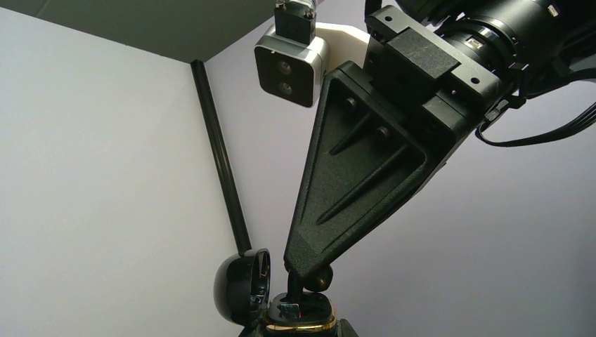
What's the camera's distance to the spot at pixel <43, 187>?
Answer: Roughly 20.7 in.
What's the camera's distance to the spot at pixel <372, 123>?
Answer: Roughly 5.4 in.
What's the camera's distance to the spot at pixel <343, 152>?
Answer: Roughly 5.4 in.
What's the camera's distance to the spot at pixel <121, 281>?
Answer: Roughly 23.1 in.
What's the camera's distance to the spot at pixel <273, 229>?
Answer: Roughly 32.3 in.
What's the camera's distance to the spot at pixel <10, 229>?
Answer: Roughly 18.7 in.
